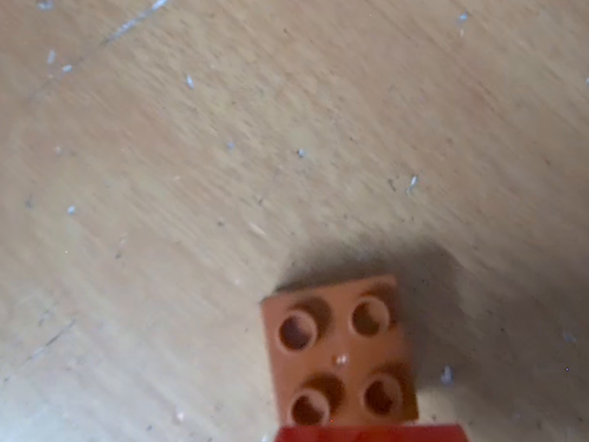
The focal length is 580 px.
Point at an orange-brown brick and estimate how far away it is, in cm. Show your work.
Pixel: (340, 351)
Opposite edges: (271, 369), (410, 345)
Span in the image = sqrt((410 - 271)**2 + (369 - 345)**2) = 141 px
Actual span ~ 3.2 cm
Distance = focal length * actual span / span in the image = 580 * 3.2 / 141 = 13.2 cm
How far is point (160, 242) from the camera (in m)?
0.151
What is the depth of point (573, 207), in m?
0.154
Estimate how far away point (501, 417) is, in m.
0.151
